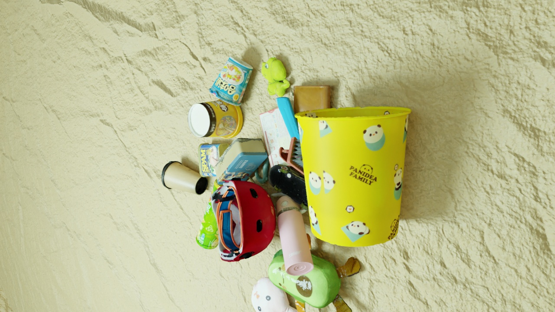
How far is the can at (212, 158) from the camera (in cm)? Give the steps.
Edge pixels: (213, 143), (213, 176)
True size parallel to the image plane ≈ 9.9 cm
Apparent size = 176 - 143 = 33 px
Focal length ≈ 400 px
Depth = focal length × true size / apparent size = 400 × 9.9 / 33 = 120.0 cm
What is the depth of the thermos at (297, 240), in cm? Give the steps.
Edge pixels: (285, 195), (299, 275)
True size parallel to the image plane ≈ 20.0 cm
Apparent size = √((299 - 285)² + (275 - 195)²) = 81 px
Depth = focal length × true size / apparent size = 400 × 20.0 / 81 = 98.8 cm
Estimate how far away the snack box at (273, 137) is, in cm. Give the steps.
Edge pixels: (273, 108), (286, 165)
True size parallel to the image plane ≈ 15.0 cm
Apparent size = √((286 - 273)² + (165 - 108)²) = 58 px
Depth = focal length × true size / apparent size = 400 × 15.0 / 58 = 103.4 cm
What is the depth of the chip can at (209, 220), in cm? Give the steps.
Edge pixels: (215, 180), (213, 248)
True size parallel to the image plane ≈ 20.2 cm
Apparent size = √((215 - 213)² + (248 - 180)²) = 68 px
Depth = focal length × true size / apparent size = 400 × 20.2 / 68 = 118.8 cm
